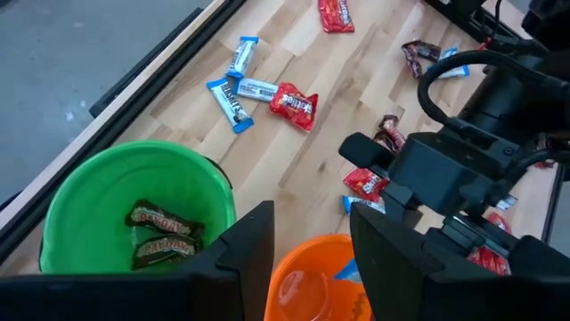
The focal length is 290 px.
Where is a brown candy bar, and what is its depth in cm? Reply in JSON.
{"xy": [149, 217], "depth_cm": 36.7}
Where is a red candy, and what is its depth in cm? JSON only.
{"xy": [291, 105], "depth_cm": 47.6}
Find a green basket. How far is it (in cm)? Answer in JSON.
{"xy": [153, 170], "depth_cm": 33.7}
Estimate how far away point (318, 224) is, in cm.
45.4
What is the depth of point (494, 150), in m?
0.193
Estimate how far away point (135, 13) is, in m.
1.348
